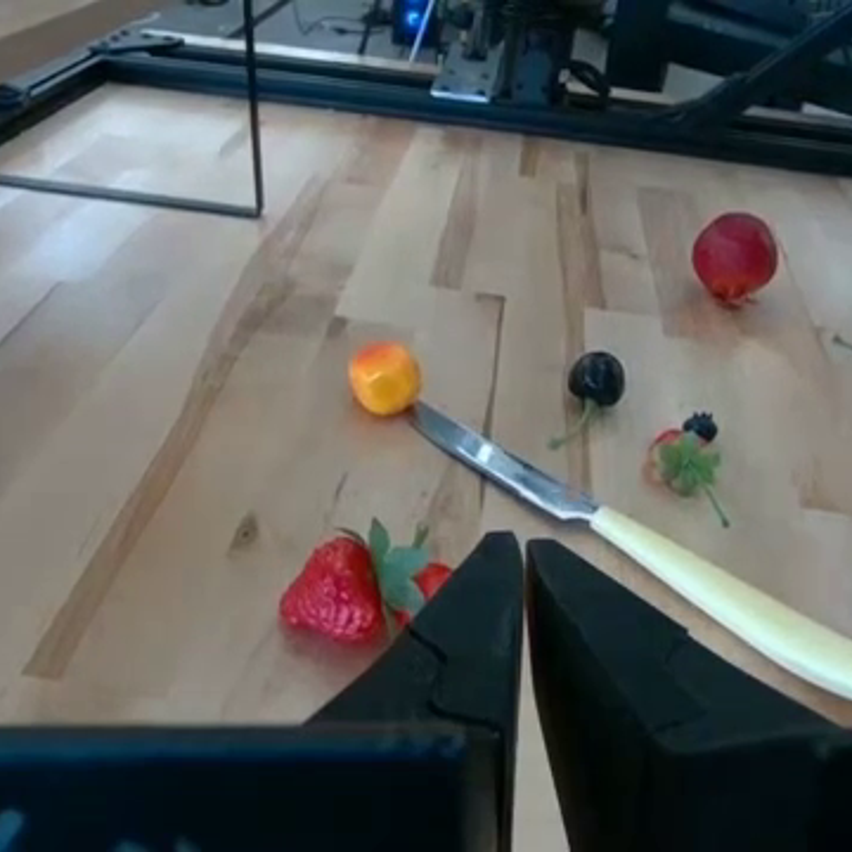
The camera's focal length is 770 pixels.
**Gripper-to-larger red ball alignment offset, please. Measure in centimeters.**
14.5 right, then 0.4 up

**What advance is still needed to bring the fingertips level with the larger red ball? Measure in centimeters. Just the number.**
34.1

